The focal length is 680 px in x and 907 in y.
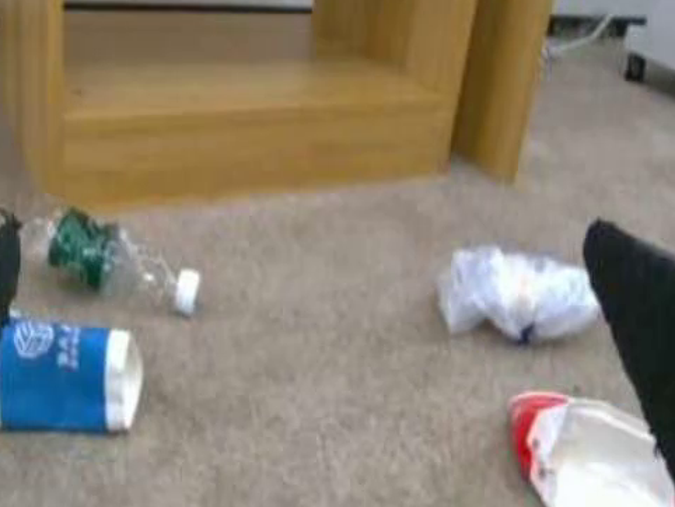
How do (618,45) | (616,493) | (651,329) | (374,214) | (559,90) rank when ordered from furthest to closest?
(618,45), (559,90), (374,214), (616,493), (651,329)

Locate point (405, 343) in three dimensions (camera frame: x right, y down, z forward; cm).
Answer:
(6.3, 6.6, 68.5)

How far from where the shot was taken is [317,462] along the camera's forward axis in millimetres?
539

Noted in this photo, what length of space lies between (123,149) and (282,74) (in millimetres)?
282

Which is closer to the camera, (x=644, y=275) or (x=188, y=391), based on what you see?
(x=644, y=275)

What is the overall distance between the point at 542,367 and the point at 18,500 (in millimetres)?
484

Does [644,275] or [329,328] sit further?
[329,328]

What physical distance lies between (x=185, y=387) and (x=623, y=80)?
1.430 meters

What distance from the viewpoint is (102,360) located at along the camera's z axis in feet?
1.616

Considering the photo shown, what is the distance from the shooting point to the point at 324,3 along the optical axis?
1.242 m

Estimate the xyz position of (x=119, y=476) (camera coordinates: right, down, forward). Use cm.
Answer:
(-16.1, 12.3, 48.9)

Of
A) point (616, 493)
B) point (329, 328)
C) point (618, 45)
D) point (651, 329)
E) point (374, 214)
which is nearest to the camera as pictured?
point (651, 329)

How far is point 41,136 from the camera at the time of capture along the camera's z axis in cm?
72.1

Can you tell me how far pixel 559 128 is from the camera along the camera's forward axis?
1319 millimetres

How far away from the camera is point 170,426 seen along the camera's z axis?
1.754 feet

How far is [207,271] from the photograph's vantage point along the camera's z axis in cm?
71.5

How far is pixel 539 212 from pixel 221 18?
0.568 meters

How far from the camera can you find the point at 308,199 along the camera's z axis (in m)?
0.896

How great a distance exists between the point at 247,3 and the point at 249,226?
0.786 metres

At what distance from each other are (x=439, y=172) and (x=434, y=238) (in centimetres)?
18.2

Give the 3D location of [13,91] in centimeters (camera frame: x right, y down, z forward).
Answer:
(-43.2, -16.2, 86.2)

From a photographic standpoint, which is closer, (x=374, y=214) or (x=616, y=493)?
(x=616, y=493)

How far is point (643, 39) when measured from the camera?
1.684m
